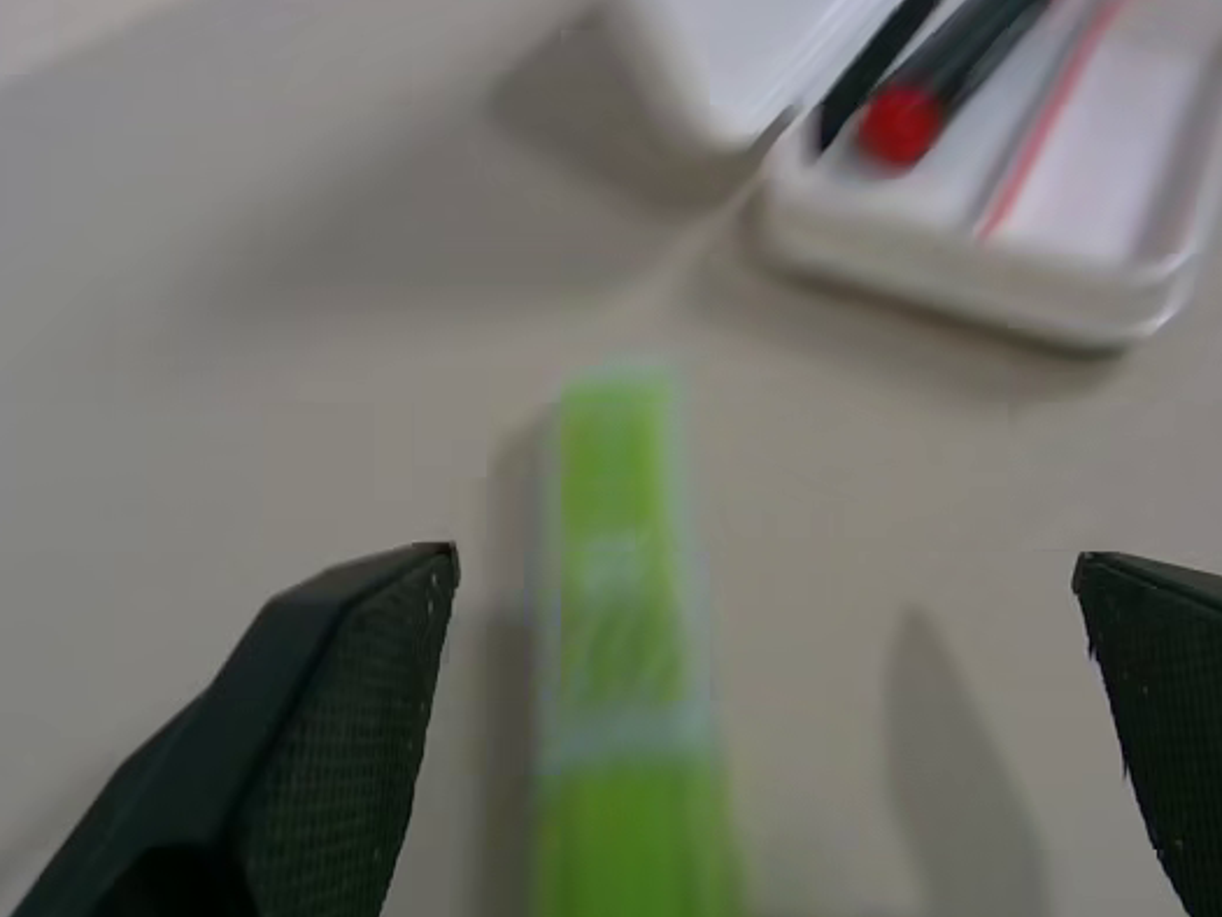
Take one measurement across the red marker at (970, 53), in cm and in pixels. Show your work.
Real span: about 1.7 cm
Edges: (939, 28), (991, 71)
Span in the image = sqrt((991 - 939)^2 + (71 - 28)^2) = 67 px
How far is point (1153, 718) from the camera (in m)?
0.087
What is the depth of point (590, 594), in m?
0.132
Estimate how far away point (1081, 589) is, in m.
0.105
